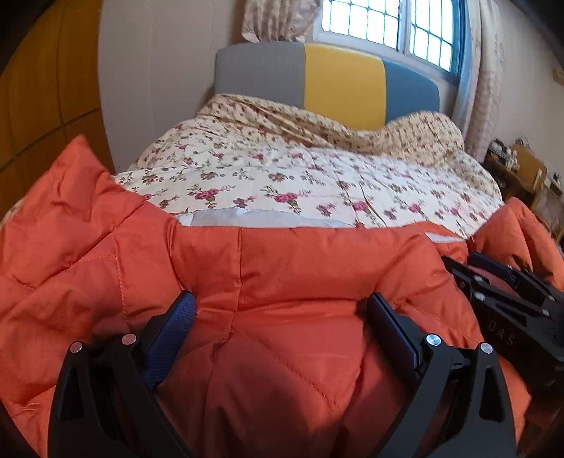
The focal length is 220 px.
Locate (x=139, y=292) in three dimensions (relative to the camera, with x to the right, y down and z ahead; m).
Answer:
(-0.067, 0.027, 0.084)

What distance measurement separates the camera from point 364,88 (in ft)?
2.413

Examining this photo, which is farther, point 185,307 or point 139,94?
point 139,94

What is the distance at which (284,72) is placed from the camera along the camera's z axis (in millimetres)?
705

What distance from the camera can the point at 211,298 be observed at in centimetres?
10.2

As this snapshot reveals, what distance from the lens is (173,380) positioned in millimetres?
64

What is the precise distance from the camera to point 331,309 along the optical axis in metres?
0.102

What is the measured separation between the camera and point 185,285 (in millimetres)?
104

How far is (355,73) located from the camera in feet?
2.319

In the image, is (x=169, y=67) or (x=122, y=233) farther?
(x=169, y=67)

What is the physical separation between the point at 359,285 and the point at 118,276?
0.119 meters

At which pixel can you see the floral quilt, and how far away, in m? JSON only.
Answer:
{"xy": [300, 176], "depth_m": 0.316}

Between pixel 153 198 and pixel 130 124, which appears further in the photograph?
pixel 130 124

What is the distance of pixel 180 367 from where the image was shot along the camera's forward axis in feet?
0.231

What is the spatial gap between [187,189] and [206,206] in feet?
0.182

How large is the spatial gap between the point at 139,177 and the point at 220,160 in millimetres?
221

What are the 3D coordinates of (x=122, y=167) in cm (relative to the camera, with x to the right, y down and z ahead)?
(-118.5, -50.9, 123.2)

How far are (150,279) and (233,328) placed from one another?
47 millimetres
